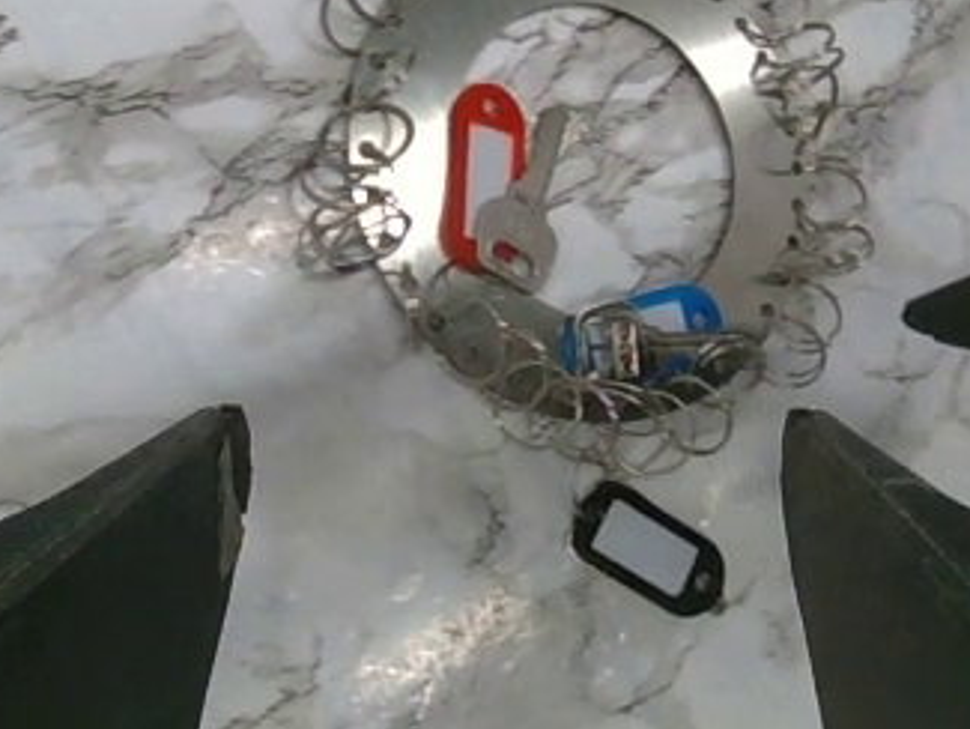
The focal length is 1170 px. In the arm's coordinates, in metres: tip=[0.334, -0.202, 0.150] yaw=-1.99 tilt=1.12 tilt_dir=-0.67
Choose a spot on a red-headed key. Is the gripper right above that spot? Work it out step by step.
Red-headed key: at (482, 123)
Going straight down, the gripper lands at: (265, 467)
Gap right in the picture ≈ 0.050 m
Gap up in the picture ≈ 0.087 m
Picture right, in the arm's axes = (cos(yaw), sin(yaw)) = (cos(-1.99), sin(-1.99)) = (-0.407, -0.913)
Picture up, in the arm's axes = (-sin(yaw), cos(yaw)) = (0.913, -0.407)
Move = gap right * picture right + gap up * picture up = 0.050 * (-0.407, -0.913) + 0.087 * (0.913, -0.407) = (0.059, -0.081) m
Target = tip + move = (0.334, -0.202) + (0.059, -0.081) = (0.393, -0.283) m
Distance to move = sqrt(0.059^2 + (-0.081)^2) = 0.100 m
Lined up (within 0.02 m)? 0.100 >= 0.02, so no
